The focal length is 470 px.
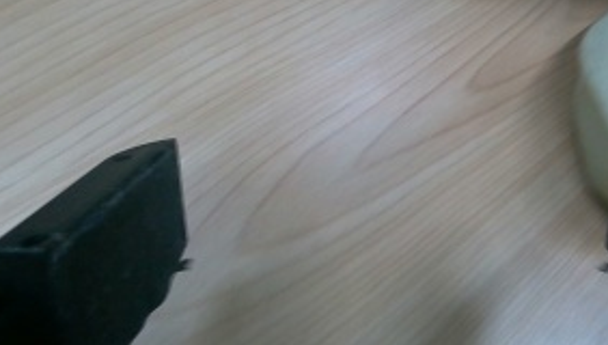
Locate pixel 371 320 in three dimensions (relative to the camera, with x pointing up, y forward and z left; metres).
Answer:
(-0.036, 0.116, -0.017)

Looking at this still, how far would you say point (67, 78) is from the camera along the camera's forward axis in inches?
5.71

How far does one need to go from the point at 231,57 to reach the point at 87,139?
0.159ft

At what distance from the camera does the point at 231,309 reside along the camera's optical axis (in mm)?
116

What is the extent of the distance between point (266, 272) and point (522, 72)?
0.358 ft

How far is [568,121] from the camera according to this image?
0.476ft

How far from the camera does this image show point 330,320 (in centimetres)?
11.6

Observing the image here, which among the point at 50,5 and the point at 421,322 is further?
the point at 50,5

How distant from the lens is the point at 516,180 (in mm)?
135

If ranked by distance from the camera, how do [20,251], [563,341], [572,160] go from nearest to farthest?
1. [20,251]
2. [563,341]
3. [572,160]

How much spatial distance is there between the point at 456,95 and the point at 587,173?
1.86 inches

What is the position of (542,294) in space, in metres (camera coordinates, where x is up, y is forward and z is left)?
(-0.032, 0.119, -0.063)

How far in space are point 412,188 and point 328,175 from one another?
0.024 m

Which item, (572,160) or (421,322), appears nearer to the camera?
(421,322)

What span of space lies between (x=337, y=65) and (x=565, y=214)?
3.29 inches

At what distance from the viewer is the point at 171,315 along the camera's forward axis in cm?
11.5

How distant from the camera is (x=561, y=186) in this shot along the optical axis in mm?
134

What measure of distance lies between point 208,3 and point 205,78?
1.29 inches

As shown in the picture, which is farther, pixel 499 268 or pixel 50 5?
pixel 50 5

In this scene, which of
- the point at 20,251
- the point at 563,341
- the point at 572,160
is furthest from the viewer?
the point at 572,160

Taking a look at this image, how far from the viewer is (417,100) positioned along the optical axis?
0.147m

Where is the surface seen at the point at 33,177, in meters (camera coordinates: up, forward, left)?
(-0.001, 0.130, 0.070)

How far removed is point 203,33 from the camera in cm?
15.5
